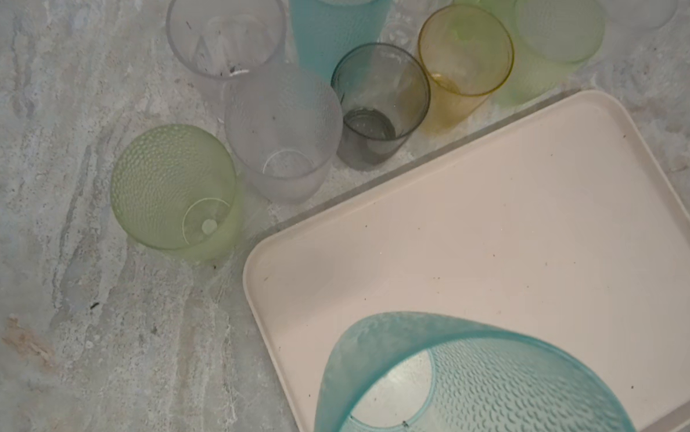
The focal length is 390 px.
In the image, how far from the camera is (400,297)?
1.092ft

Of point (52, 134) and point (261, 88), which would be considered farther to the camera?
point (52, 134)

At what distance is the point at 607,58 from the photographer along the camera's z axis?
16.42 inches

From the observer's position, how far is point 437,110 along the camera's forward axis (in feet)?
1.068

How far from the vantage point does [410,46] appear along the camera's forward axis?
396mm

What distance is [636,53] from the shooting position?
422 millimetres

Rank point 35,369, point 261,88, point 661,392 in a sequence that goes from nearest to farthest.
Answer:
point 261,88
point 35,369
point 661,392

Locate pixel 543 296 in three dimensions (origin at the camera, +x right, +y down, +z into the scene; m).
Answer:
(0.171, 0.066, 0.346)

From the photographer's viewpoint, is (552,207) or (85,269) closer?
(85,269)

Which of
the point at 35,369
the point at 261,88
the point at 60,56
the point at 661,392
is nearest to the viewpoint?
the point at 261,88

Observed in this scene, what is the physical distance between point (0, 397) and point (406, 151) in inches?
15.15

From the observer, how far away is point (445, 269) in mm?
343

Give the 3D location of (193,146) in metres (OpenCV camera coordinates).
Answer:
(-0.097, -0.040, 0.247)

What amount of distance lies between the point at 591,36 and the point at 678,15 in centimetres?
20.4

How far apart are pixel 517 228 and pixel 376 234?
0.128 m

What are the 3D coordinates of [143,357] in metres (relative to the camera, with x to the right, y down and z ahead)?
(-0.163, 0.107, 0.303)

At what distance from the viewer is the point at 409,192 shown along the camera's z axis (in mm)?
357

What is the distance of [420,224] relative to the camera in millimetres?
351

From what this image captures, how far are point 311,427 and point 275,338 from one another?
70mm

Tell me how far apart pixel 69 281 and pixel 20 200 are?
82 mm

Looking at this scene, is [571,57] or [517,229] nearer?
[571,57]

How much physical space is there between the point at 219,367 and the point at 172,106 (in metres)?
0.223

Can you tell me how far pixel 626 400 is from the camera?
1.084 ft
